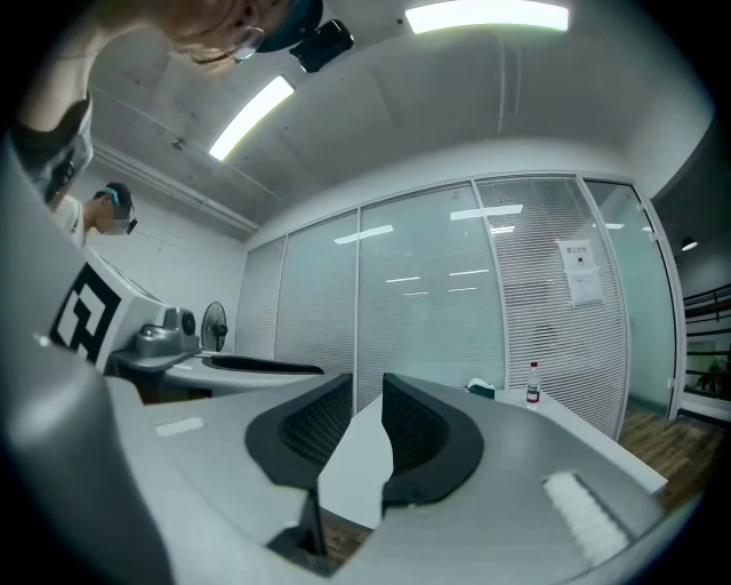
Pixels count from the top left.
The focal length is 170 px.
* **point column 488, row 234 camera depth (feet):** 4
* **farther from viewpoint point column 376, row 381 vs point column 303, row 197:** point column 303, row 197
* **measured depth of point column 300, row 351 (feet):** 5
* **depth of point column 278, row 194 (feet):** 8
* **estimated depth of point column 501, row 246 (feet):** 3
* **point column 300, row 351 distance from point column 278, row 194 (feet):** 8
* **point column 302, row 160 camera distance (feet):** 7
